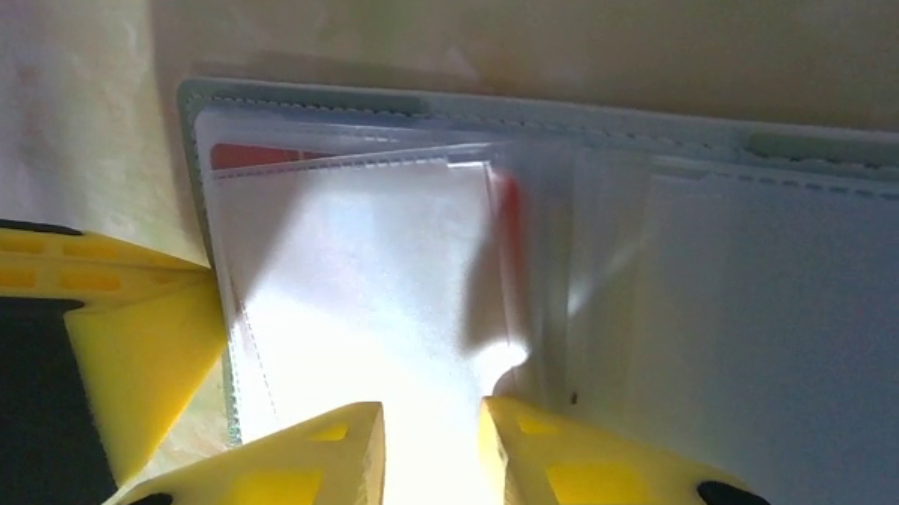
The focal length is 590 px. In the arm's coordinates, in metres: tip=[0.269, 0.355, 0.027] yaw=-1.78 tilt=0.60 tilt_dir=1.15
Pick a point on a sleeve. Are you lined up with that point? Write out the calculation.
Sleeve: pixel (360, 273)
Going straight down, the gripper lands at: (445, 416)
Error right in the image ≈ -0.014 m
Error up in the image ≈ 0.024 m
Image right, in the arm's axes = (cos(yaw), sin(yaw)) = (cos(-1.78), sin(-1.78)) = (-0.208, -0.978)
Image up, in the arm's axes = (-sin(yaw), cos(yaw)) = (0.978, -0.208)
Move = error right × image right + error up × image up = -0.014 × (-0.208, -0.978) + 0.024 × (0.978, -0.208) = (0.026, 0.009) m
New position = tip + move = (0.269, 0.355) + (0.026, 0.009) = (0.295, 0.364) m
Distance to move = √(0.026² + 0.009²) = 0.028 m
Lined up (within 0.02 m)? 0.028 ≥ 0.02, so no
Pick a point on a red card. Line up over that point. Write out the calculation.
Red card: pixel (247, 156)
Going straight down, the gripper lands at: (445, 416)
Error right in the image ≈ -0.035 m
Error up in the image ≈ 0.041 m
Image right, in the arm's axes = (cos(yaw), sin(yaw)) = (cos(-1.78), sin(-1.78)) = (-0.208, -0.978)
Image up, in the arm's axes = (-sin(yaw), cos(yaw)) = (0.978, -0.208)
Move = error right × image right + error up × image up = -0.035 × (-0.208, -0.978) + 0.041 × (0.978, -0.208) = (0.047, 0.026) m
New position = tip + move = (0.269, 0.355) + (0.047, 0.026) = (0.316, 0.381) m
Distance to move = √(0.047² + 0.026²) = 0.054 m
Lined up before the move (within 0.02 m)? 0.054 ≥ 0.02, so no
